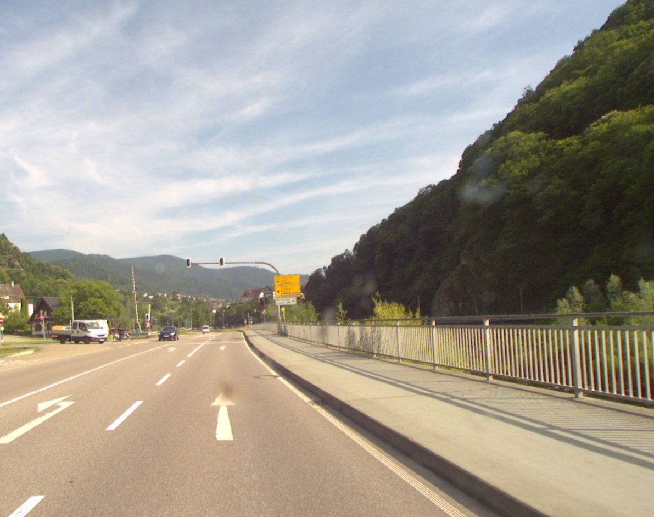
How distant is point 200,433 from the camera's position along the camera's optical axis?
276 inches

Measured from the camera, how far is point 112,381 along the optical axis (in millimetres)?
13974

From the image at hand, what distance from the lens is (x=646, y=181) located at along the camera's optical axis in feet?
293

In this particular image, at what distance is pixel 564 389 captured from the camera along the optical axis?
339 inches

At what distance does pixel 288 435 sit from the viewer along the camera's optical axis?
7.10 metres

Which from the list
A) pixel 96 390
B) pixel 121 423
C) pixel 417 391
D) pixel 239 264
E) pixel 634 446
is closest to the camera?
pixel 634 446

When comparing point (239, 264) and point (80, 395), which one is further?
point (239, 264)

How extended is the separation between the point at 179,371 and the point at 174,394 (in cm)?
639

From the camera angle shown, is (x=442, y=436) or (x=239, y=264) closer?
(x=442, y=436)

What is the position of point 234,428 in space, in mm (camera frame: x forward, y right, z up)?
(7528, -1401, -2471)

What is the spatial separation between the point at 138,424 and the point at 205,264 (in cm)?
3993

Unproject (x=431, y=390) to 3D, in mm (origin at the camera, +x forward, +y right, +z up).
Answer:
(9967, 1765, -2369)

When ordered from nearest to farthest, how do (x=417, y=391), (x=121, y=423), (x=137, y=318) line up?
(x=121, y=423) < (x=417, y=391) < (x=137, y=318)

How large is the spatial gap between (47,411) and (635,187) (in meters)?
94.1

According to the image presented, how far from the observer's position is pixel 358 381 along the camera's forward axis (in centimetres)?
1184

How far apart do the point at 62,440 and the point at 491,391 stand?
22.6 feet

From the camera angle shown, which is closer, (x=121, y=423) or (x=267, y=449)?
(x=267, y=449)

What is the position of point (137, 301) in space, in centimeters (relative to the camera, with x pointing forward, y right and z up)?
(6262, -2380, -514)

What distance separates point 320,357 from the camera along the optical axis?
19.5 meters

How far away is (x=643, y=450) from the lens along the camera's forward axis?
18.0 ft

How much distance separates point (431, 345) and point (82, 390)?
8.40 meters

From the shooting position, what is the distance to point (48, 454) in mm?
5664

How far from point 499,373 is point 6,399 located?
394 inches
